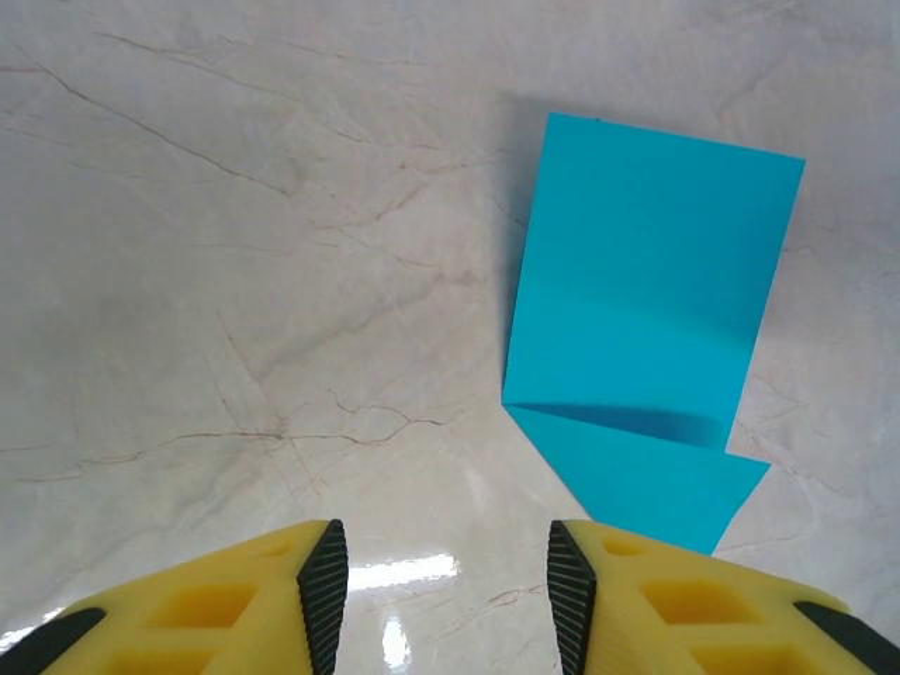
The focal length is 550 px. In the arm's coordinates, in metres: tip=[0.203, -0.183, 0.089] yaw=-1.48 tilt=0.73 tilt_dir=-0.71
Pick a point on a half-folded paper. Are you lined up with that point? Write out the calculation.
Half-folded paper: pixel (640, 311)
Where the gripper would land if lowered straight down: (301, 471)
Offset right in the picture ≈ 0.110 m
Offset up in the picture ≈ 0.047 m
Picture right, in the arm's axes = (cos(yaw), sin(yaw)) = (cos(-1.48), sin(-1.48)) = (0.091, -0.996)
Picture up, in the arm's axes = (-sin(yaw), cos(yaw)) = (0.996, 0.091)
Move = offset right × picture right + offset up × picture up = 0.110 × (0.091, -0.996) + 0.047 × (0.996, 0.091) = (0.057, -0.105) m
Goal = tip + move = (0.203, -0.183) + (0.057, -0.105) = (0.260, -0.288) m
Length of the move = √(0.057² + (-0.105)²) = 0.119 m
Lined up (within 0.02 m)? 0.119 ≥ 0.02, so no
